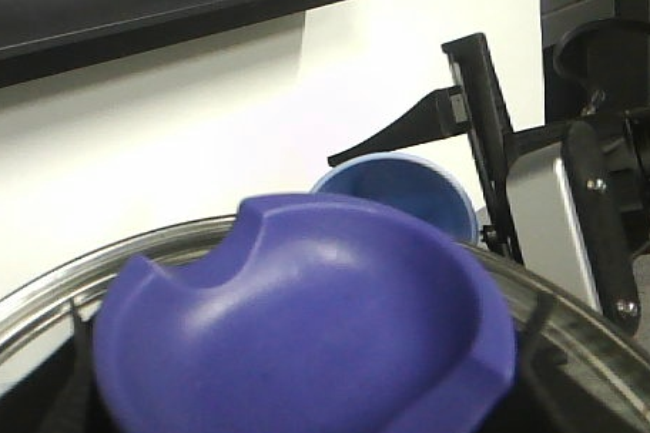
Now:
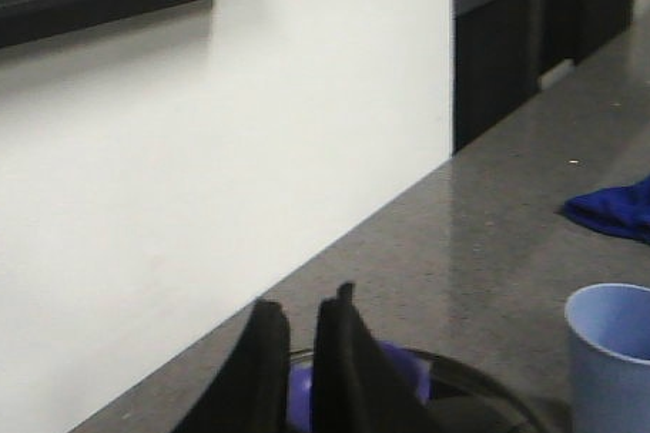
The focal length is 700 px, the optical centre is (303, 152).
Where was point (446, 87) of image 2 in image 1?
[540, 99]
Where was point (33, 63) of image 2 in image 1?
[156, 72]
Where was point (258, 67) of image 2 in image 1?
[347, 78]
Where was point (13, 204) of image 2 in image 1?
[140, 187]
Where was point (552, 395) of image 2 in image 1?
hidden
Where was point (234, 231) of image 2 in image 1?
hidden
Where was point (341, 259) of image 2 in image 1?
hidden
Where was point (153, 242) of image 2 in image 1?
hidden
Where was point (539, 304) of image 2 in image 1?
hidden
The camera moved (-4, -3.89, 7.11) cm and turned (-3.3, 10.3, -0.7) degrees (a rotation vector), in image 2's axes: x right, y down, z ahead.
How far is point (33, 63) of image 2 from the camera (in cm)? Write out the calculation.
Match in image 1: (156, 72)
Lens distortion: small
With the camera's turn undone = (156, 72) rotated by (3.3, -10.3, 0.7) degrees = (17, 22)
Parallax in y = 22 - 63 = -41 px
Pixels from centre = 22 - 152 = -130 px
Depth = (focal length · move down - pixels from centre · move ahead) / parallax = (700 · (-3.89) - (-130) · 7.11) / (-41) = (-2723 - (-924.3)) / (-41) = -1798.7 / (-41) = 43.9 cm
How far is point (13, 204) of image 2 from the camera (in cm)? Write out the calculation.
Match in image 1: (140, 187)
Lens distortion: small
With the camera's turn undone = (140, 187) rotated by (3.3, -10.3, 0.7) degrees = (0, 145)
Parallax in y = 145 - 204 = -59 px
Pixels from centre = 145 - 152 = -7 px
Depth = (focal length · move down - pixels from centre · move ahead) / parallax = (700 · (-3.89) - (-7) · 7.11) / (-59) = (-2723 - (-49.77)) / (-59) = -2673.23 / (-59) = 45.3 cm
